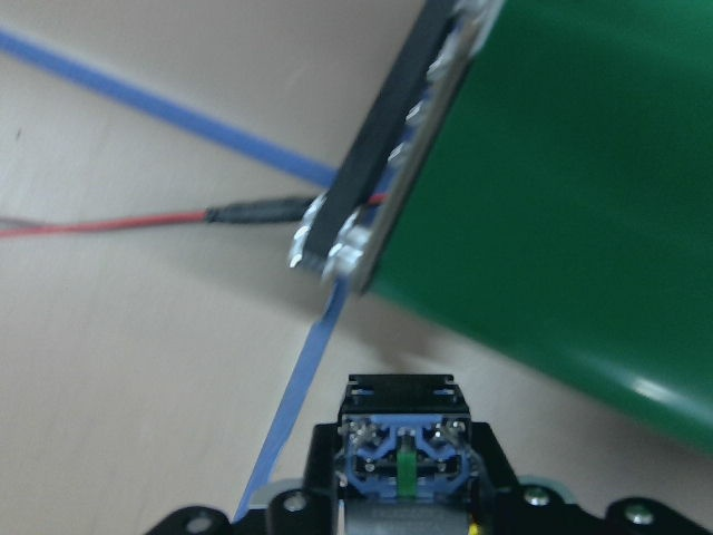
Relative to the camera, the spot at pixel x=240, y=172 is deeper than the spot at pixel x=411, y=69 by 64 mm.
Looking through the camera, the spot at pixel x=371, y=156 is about 175 mm away.
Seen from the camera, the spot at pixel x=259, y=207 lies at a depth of 240 mm.
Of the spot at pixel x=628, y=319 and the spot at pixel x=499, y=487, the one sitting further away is the spot at pixel x=628, y=319.
